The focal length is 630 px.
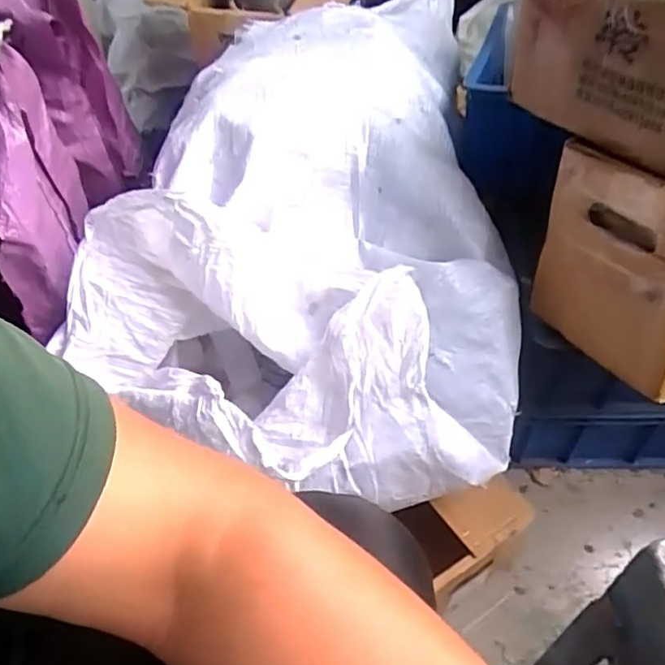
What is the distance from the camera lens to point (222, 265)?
59.2 cm

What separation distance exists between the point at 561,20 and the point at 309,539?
0.541 m

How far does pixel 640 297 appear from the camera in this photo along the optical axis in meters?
0.587

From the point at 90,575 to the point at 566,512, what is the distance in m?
0.758

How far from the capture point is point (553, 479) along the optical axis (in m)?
0.896

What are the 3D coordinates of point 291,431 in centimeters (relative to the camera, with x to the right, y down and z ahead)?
(-3.9, 9.2, 58.4)

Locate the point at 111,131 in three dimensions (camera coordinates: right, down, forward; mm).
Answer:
(-363, -331, 1038)

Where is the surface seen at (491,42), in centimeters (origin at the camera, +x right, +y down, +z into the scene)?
(24.1, -43.9, 96.4)

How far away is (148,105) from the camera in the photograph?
51.97 inches

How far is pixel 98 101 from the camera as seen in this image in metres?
1.014

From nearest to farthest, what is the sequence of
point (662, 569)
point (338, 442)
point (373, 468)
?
1. point (662, 569)
2. point (338, 442)
3. point (373, 468)

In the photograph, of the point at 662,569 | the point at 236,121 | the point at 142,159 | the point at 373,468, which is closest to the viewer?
the point at 662,569

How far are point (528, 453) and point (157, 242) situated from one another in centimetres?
57.8

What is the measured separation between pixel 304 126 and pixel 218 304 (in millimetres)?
246

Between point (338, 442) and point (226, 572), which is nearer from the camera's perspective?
point (226, 572)

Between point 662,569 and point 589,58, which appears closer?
point 662,569

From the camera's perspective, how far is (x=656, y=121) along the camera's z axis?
54.3 cm

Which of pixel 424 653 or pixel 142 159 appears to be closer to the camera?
pixel 424 653

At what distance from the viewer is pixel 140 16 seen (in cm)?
144.0

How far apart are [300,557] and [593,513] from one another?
28.20 inches

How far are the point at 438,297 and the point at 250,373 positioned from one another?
0.243 metres

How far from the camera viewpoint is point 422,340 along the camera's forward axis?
0.624 metres

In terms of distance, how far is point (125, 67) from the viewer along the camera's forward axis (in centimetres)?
134.9
